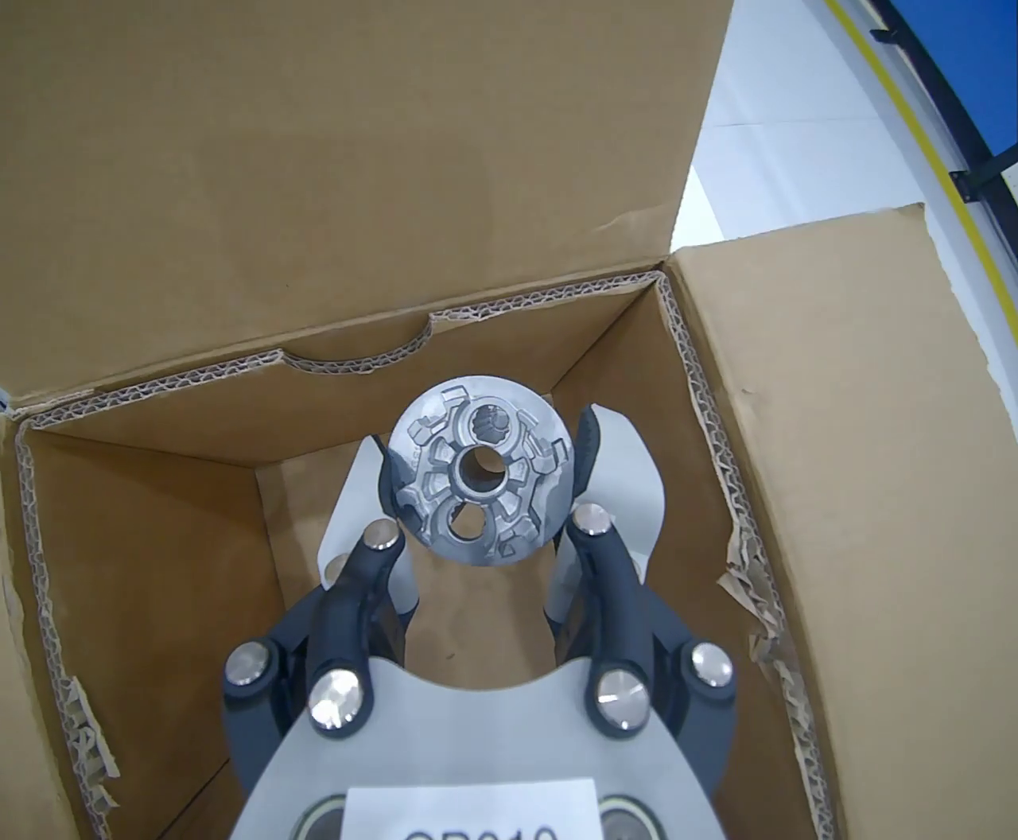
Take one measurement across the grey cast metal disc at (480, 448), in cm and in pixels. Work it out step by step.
Actual span ≈ 5.5 cm
Endpoints: (472, 376), (495, 565)
Span in the image = √((495 − 472)² + (565 − 376)²) = 190 px
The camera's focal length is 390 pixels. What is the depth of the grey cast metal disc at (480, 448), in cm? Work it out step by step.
Distance = focal length × actual span / span in the image = 390 × 5.5 / 190 = 11.3 cm
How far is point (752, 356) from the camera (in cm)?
14.2
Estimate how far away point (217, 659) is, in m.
0.18
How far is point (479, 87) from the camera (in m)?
0.09
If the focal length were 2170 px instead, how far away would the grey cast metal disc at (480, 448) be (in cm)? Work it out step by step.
Distance = focal length × actual span / span in the image = 2170 × 5.5 / 190 = 62.8 cm
